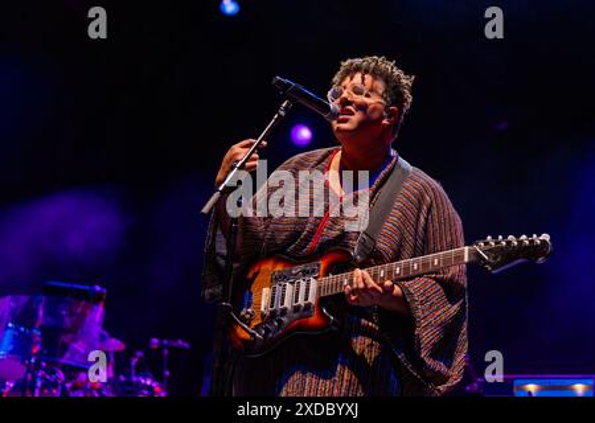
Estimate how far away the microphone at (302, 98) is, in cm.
321.3
